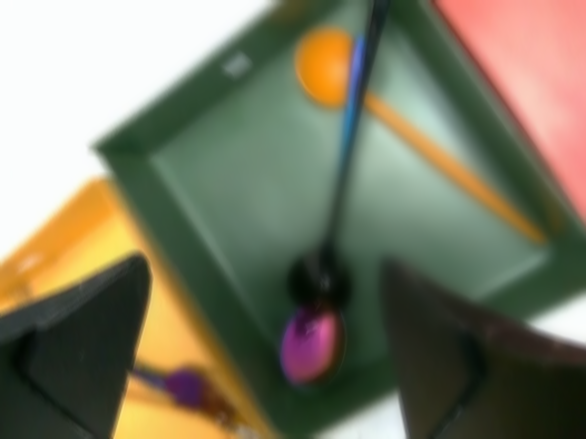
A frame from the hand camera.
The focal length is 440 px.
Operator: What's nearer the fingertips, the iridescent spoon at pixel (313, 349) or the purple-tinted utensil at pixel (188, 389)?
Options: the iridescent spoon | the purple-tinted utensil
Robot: the iridescent spoon
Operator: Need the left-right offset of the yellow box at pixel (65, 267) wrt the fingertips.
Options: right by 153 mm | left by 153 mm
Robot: left by 153 mm
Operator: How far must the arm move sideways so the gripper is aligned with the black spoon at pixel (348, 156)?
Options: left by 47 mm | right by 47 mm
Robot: right by 47 mm
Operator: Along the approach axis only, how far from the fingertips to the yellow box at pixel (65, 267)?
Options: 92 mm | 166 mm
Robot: 92 mm
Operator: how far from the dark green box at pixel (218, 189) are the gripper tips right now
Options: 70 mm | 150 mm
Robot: 150 mm
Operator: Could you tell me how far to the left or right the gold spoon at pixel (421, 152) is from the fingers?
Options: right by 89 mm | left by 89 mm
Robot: right by 89 mm
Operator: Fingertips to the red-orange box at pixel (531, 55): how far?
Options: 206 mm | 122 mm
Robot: 206 mm
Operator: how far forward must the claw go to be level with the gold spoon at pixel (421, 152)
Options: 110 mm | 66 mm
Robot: 110 mm
